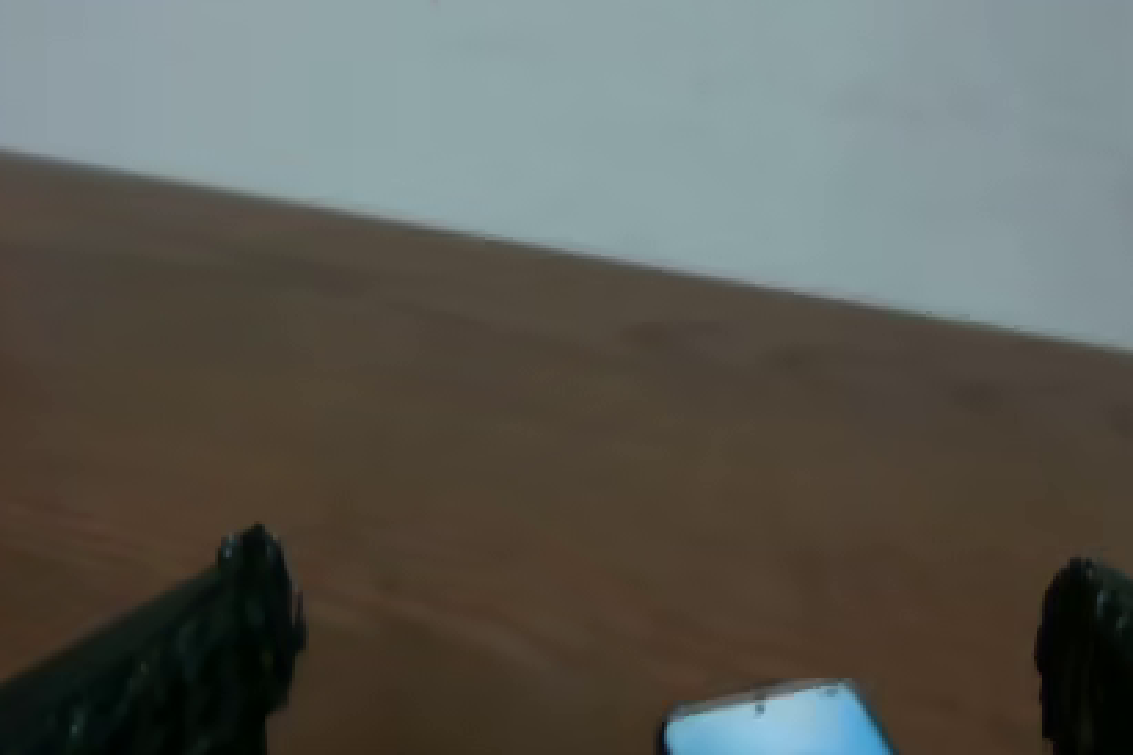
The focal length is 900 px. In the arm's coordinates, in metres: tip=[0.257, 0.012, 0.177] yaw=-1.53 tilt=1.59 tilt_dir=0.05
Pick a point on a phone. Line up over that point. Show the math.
Phone: at (784, 739)
Going straight down, the gripper lands: below the picture
Error right in the picture: about 0.067 m
Error up in the picture: about 0.132 m
Picture right, in the arm's axes = (cos(yaw), sin(yaw)) = (cos(-1.53), sin(-1.53)) = (0.041, -0.999)
Picture up, in the arm's axes = (-sin(yaw), cos(yaw)) = (0.999, 0.041)
Move = error right * picture right + error up * picture up = 0.067 * (0.041, -0.999) + 0.132 * (0.999, 0.041) = (0.135, -0.062) m
Target = tip + move = (0.257, 0.012) + (0.135, -0.062) = (0.392, -0.050) m
Distance to move = sqrt(0.135^2 + (-0.062)^2) = 0.149 m
Lined up already (within 0.02 m)? 0.149 >= 0.02, so no
